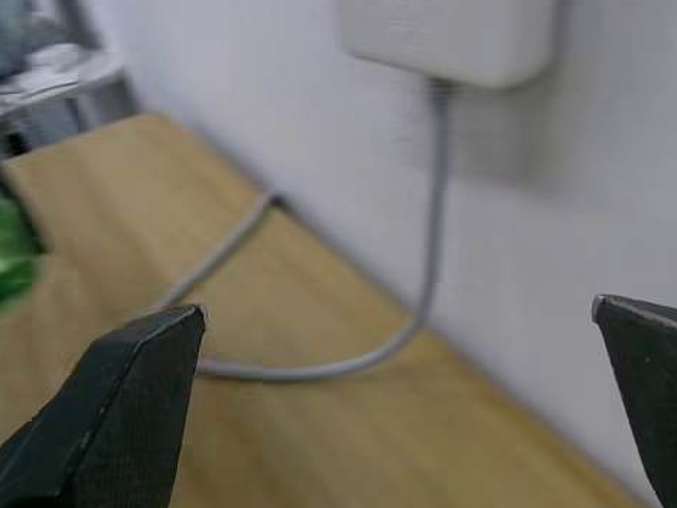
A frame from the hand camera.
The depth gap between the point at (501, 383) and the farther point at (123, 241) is 17.4 cm.
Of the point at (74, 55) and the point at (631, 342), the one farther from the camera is the point at (74, 55).
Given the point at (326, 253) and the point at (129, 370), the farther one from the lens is the point at (326, 253).
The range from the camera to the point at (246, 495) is 30.0 cm.
